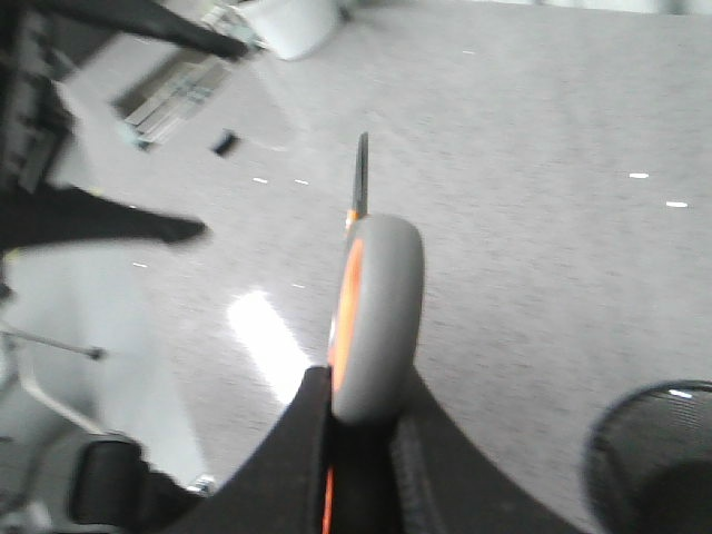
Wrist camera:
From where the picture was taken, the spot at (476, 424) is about 39 centimeters away.
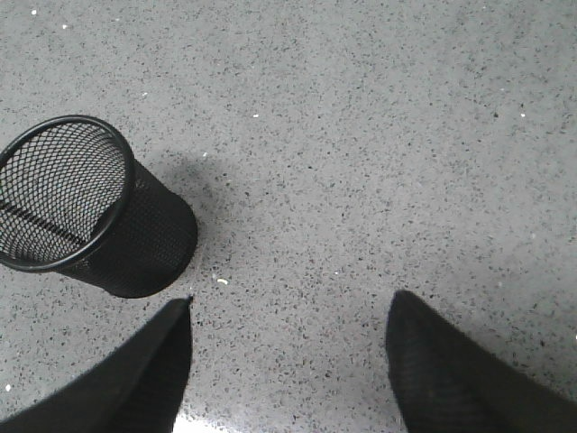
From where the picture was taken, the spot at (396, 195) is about 30 centimeters away.
